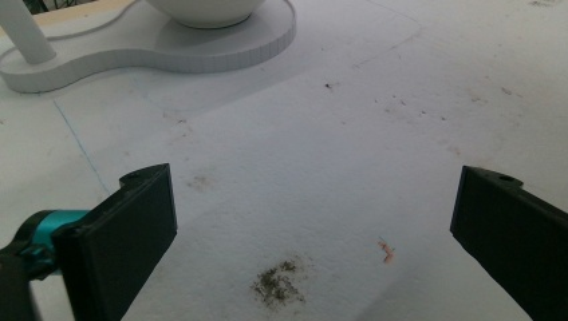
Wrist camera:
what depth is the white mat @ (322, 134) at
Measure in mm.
202 mm

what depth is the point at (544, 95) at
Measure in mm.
246 mm

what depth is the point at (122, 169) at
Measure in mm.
176 mm

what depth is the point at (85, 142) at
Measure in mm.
190 mm

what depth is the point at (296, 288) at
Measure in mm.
133 mm

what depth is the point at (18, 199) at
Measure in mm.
160 mm

